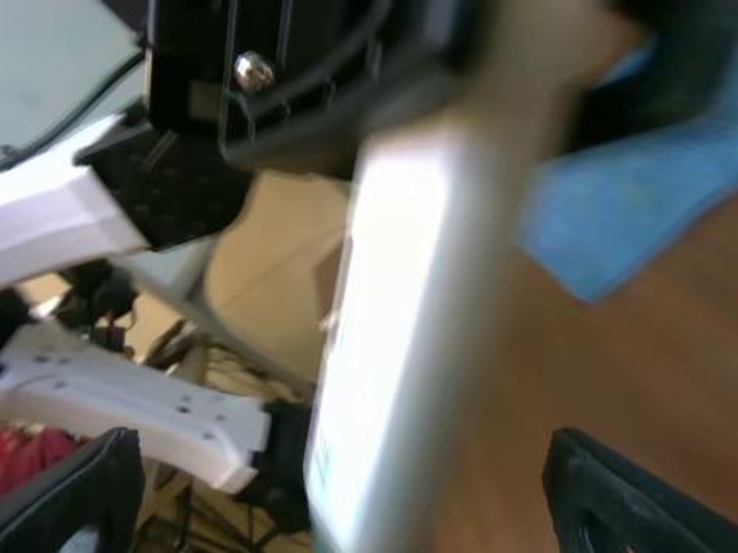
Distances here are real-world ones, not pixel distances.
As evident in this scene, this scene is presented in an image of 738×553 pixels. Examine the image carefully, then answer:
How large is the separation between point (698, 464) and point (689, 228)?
0.677 ft

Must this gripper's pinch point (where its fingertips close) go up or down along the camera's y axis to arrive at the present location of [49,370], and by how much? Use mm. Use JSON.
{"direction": "down", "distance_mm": 34}

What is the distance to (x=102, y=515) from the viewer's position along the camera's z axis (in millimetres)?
79

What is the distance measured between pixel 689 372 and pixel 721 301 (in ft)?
0.201

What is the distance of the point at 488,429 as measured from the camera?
0.469 m

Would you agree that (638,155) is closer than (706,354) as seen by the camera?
No

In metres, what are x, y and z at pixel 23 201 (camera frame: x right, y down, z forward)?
(-0.167, -0.036, 0.234)

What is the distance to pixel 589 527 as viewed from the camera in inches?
3.33

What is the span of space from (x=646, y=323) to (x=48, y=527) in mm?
445

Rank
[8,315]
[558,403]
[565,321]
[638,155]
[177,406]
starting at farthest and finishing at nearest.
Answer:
[638,155] > [565,321] > [558,403] > [177,406] > [8,315]

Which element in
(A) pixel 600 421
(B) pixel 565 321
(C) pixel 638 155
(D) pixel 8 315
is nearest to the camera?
(D) pixel 8 315

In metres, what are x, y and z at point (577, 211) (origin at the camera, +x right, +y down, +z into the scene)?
(0.222, -0.070, 0.549)

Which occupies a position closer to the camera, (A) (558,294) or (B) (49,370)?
(B) (49,370)

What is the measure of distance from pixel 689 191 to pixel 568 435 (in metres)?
0.458

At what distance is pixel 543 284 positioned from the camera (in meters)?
0.525

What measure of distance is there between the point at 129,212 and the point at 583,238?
1.439 feet

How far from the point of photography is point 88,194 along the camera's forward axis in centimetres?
22.9

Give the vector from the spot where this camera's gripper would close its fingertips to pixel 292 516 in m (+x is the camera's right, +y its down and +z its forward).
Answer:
(-0.055, 0.156, 0.287)

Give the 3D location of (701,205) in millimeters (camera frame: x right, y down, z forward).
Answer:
(286, -62, 446)

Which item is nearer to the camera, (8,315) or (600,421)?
(8,315)

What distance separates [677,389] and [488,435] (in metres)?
0.160

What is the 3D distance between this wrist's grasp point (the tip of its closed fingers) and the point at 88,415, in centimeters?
30.9

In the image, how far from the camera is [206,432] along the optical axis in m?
0.366

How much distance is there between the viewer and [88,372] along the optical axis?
34.8 cm

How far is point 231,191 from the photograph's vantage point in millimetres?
223

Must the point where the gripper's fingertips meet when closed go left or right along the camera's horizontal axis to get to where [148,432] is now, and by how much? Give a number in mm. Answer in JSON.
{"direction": "left", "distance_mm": 153}

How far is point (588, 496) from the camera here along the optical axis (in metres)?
0.083
